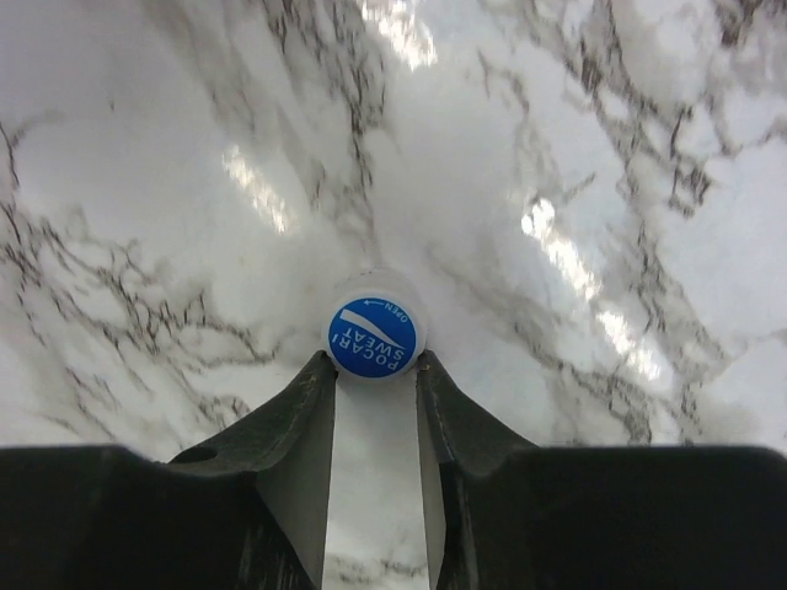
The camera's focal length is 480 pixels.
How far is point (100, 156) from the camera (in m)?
0.135
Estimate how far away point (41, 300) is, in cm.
15.3
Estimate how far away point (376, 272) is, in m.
0.143
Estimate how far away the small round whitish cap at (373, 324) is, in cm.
13.8
